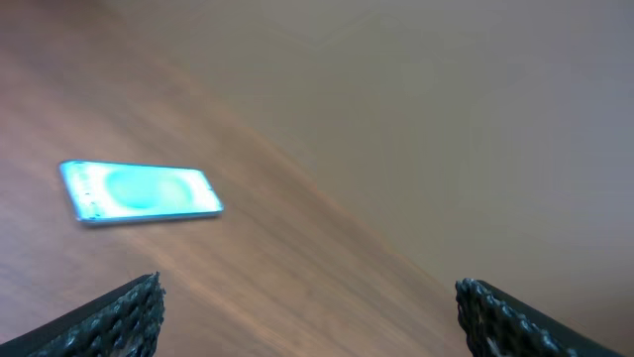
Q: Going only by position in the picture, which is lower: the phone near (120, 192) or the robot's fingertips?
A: the robot's fingertips
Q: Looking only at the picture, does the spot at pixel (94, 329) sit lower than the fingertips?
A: yes
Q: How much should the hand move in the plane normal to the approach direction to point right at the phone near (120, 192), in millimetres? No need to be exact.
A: left: 181 millimeters; down: 67 millimeters
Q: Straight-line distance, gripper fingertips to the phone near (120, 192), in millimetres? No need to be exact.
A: 267 millimeters
